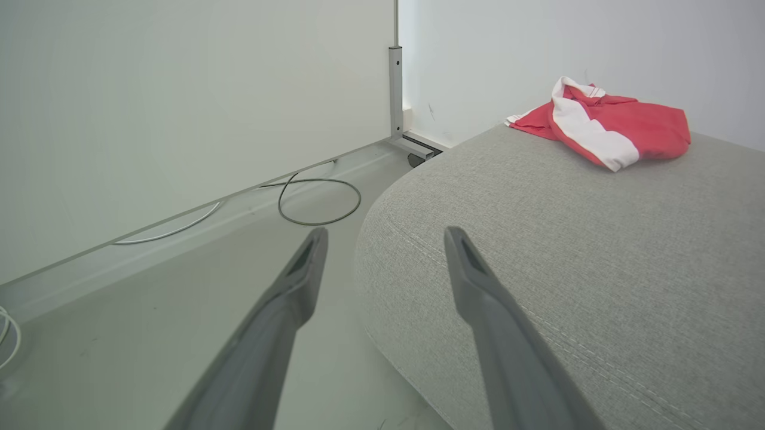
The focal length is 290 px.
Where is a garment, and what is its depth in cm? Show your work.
Location: (603, 125)
Endpoints: (534, 109), (686, 151)
Span in the image = sqrt((686 - 534)^2 + (151 - 109)^2) = 158 px
Actual span ≈ 19.5 cm
Depth = focal length * actual span / span in the image = 290 * 19.5 / 158 = 35.8 cm
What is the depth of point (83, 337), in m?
0.49
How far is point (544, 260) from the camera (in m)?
0.24
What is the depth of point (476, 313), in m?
0.08
